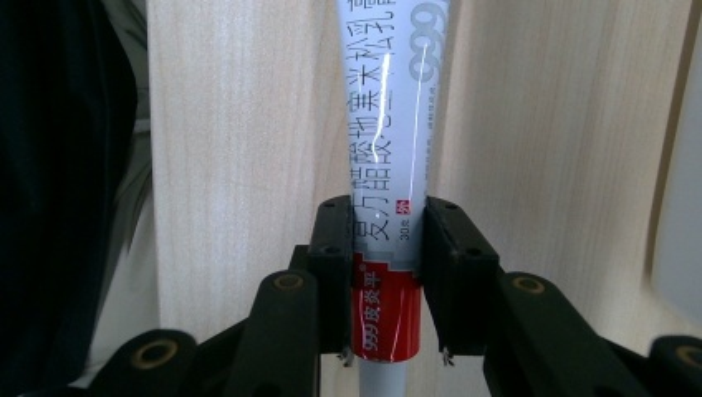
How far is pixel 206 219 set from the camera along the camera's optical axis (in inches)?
5.01

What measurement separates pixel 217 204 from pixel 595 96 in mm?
136

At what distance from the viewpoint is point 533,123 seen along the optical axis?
0.12 metres

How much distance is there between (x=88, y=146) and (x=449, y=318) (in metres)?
0.20

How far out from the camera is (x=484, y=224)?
129 mm

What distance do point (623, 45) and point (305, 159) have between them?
113 mm

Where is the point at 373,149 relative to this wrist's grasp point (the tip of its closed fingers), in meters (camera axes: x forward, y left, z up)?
(-0.026, 0.003, 0.018)

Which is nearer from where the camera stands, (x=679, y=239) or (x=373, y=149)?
(x=373, y=149)

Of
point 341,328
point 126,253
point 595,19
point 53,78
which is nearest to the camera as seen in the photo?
point 341,328

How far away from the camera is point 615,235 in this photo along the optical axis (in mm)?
131

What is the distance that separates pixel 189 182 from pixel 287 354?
0.298 ft

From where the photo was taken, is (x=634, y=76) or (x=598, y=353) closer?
(x=598, y=353)

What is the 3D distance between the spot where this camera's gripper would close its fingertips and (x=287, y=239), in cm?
3.6

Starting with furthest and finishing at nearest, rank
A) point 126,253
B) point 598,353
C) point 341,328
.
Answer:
point 126,253, point 341,328, point 598,353

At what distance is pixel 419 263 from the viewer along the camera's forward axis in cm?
9.3

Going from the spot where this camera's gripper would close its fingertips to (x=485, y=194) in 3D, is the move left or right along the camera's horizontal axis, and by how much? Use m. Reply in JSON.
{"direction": "right", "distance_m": 0.039}

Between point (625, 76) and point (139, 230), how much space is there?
246 mm

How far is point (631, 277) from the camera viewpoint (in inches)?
5.28

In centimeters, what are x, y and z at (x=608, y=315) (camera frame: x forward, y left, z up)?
(13.7, -9.9, -4.5)

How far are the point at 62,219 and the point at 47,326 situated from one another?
0.223 ft

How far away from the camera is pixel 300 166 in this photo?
12.4 cm

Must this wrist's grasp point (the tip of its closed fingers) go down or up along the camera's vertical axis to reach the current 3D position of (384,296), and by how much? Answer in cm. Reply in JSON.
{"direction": "down", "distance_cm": 1.9}

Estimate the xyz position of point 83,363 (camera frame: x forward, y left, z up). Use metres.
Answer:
(0.224, 0.167, -0.104)

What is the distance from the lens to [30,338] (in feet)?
0.64

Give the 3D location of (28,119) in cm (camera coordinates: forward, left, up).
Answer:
(15.9, 14.3, 3.5)

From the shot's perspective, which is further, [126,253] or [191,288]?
[126,253]

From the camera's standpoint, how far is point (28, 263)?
174 millimetres
